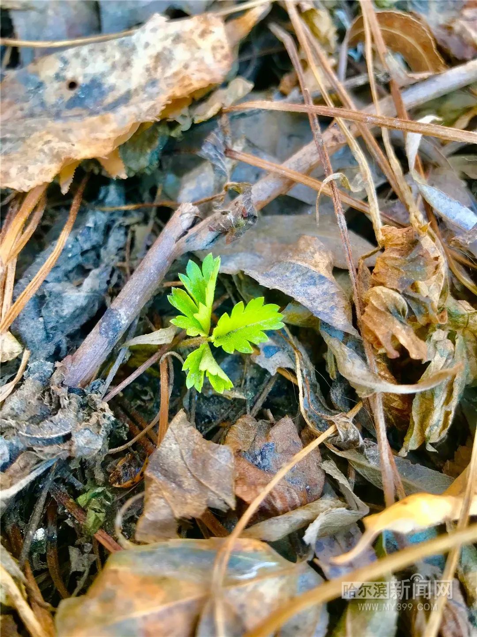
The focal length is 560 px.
The span of the green seedling located at [225, 327] from edge to edge is 2.5 cm.
The estimated width of the brown stick located at [129, 299] is 0.5 cm.
Measured end to end, the serrated green leaf located at [196, 296] is approximately 1.6 cm.
The picture puts the green seedling located at [225, 327] at a depth of 10.6 cm.
In this image, the depth of the decaying leaf located at [283, 239] is roughly 12.0 cm.
Tip to tip, the brown stick located at [129, 299] measures about 4.2 cm.
